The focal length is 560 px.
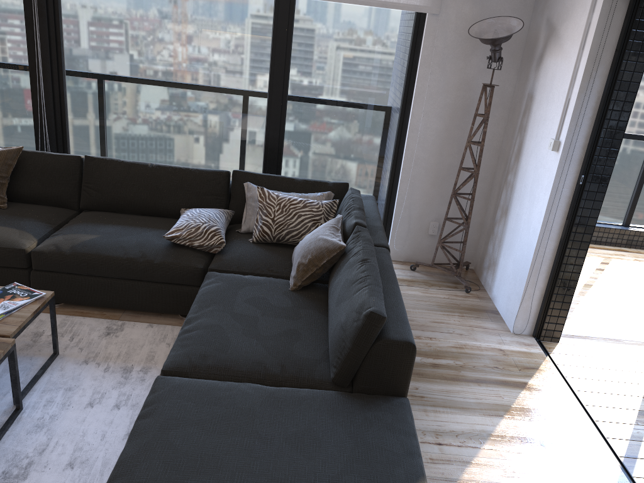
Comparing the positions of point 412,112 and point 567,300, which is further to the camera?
point 412,112

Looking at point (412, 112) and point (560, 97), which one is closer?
point (560, 97)

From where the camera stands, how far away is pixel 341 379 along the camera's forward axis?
218 centimetres

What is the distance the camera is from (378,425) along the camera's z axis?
198 centimetres

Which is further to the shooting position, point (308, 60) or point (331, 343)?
point (308, 60)

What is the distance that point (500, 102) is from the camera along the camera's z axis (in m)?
3.92

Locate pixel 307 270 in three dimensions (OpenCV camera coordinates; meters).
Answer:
(-0.08, 0.10, 2.88)

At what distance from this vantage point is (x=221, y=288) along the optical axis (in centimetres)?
280

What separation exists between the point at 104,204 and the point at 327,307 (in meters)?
1.78

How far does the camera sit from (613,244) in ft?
17.7

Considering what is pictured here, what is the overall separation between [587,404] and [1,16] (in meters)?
4.40

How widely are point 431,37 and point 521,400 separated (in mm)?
2402

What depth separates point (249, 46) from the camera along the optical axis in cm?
387

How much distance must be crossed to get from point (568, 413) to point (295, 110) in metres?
2.62

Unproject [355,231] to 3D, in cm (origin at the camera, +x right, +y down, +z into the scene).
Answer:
(17, -10, 291)

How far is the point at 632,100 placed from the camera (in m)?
2.95

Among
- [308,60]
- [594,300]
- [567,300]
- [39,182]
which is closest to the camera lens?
[567,300]

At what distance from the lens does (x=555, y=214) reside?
10.5ft

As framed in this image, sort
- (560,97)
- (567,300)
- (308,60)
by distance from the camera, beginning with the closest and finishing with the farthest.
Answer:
1. (560,97)
2. (567,300)
3. (308,60)

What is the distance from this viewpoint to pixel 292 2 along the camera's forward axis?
3.74 metres

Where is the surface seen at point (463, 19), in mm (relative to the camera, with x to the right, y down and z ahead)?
(941, -1534, 3716)

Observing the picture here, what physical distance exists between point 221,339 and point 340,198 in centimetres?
160

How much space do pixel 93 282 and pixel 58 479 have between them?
50.2 inches
